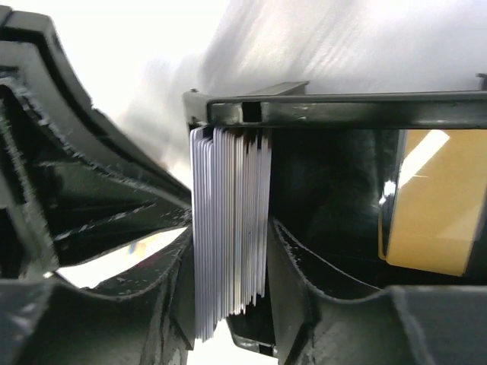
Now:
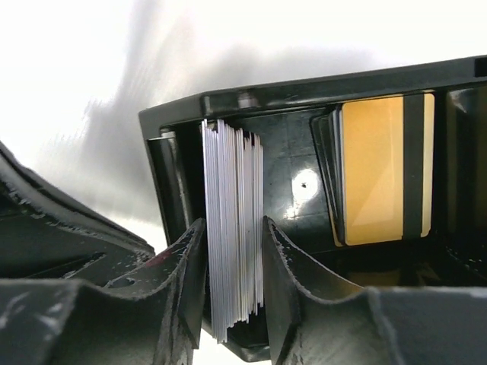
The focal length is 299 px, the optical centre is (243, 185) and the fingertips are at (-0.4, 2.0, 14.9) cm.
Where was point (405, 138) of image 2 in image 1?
out of view
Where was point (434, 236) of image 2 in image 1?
out of view
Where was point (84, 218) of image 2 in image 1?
[138, 169]
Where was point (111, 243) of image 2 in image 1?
[160, 197]
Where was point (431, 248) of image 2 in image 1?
out of view
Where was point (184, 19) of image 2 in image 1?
out of view
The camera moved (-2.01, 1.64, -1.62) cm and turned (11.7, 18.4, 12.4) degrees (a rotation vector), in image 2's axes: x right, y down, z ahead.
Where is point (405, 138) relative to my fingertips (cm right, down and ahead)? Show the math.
In image 1: out of view, so can't triangulate
Estimated depth ≈ 15.6 cm
Right of the camera = (x − centre x) × depth / focal length = (405 − 243) × 15.6 / 299 = 8.5 cm
Down from the camera = (y − centre y) × depth / focal length = (138 − 185) × 15.6 / 299 = -2.5 cm
From the fingertips = (right, down, depth) − fingertips = (8.5, -2.5, 15.6) − (-0.4, 2.0, 14.9) = (8.9, -4.5, 0.7) cm
If I closed now, would that point be between the fingertips? no
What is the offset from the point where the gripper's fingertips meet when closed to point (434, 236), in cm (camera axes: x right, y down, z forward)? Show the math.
In image 1: out of view, so can't triangulate
Estimated depth ≈ 17.4 cm
Right of the camera = (x − centre x) × depth / focal length = (434 − 243) × 17.4 / 299 = 11.1 cm
Down from the camera = (y − centre y) × depth / focal length = (236 − 185) × 17.4 / 299 = 3.0 cm
From the fingertips = (right, down, depth) − fingertips = (11.1, 3.0, 17.4) − (-0.4, 2.0, 14.9) = (11.5, 1.0, 2.5) cm
If I closed now, would that point be between the fingertips? no
